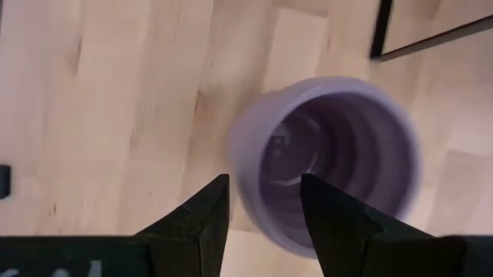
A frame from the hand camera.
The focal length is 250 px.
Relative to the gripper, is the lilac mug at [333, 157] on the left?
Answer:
no
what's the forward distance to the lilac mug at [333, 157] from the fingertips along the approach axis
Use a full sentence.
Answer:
The along-axis distance from the fingertips to the lilac mug at [333, 157] works out to 2.6 in.
